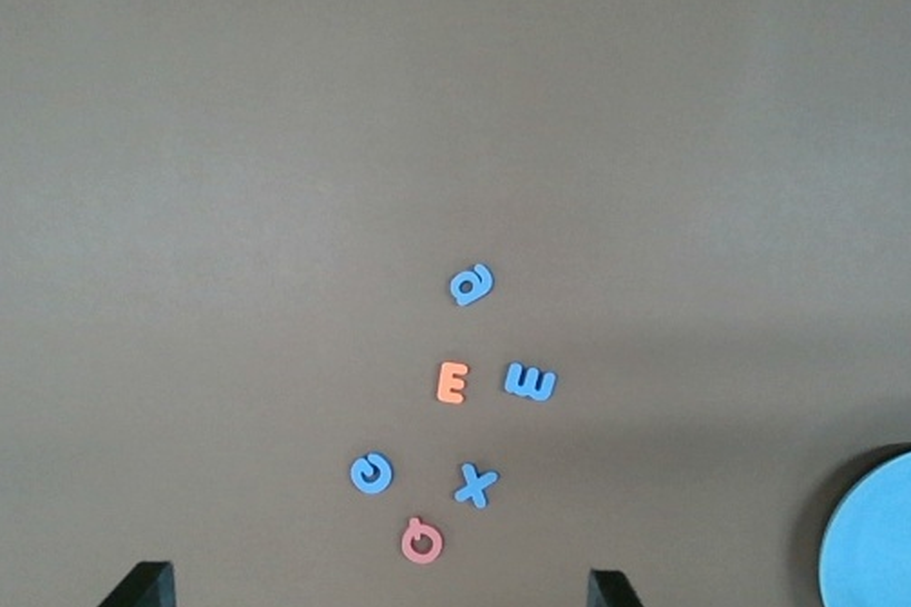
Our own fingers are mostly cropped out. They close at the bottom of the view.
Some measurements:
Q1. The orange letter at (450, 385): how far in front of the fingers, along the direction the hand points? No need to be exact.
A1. Projected onto the approach axis, the distance from the fingertips to the orange letter at (450, 385) comes to 397 millimetres.

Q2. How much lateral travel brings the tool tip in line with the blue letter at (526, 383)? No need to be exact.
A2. I need to move sideways to line up with the blue letter at (526, 383), and the move is 89 millimetres right.

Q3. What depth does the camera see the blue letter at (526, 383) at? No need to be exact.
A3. Seen from the camera, the blue letter at (526, 383) lies at a depth of 560 millimetres.

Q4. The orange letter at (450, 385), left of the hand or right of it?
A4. For alignment with the orange letter at (450, 385), the direction of travel is right.

